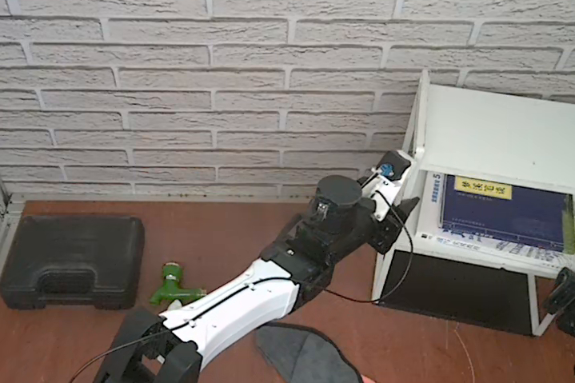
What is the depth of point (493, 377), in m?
0.98
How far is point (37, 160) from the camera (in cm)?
119.5
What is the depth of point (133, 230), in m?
1.09
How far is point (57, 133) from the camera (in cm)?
113.5
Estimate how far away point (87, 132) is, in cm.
113.1
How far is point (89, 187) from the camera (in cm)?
125.4
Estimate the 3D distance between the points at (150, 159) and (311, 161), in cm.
33.0
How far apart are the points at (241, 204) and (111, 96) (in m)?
0.35
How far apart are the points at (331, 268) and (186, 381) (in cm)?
26.7
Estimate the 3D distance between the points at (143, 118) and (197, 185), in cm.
19.4
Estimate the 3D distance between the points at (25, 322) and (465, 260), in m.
0.76
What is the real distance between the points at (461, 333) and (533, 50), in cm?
50.5
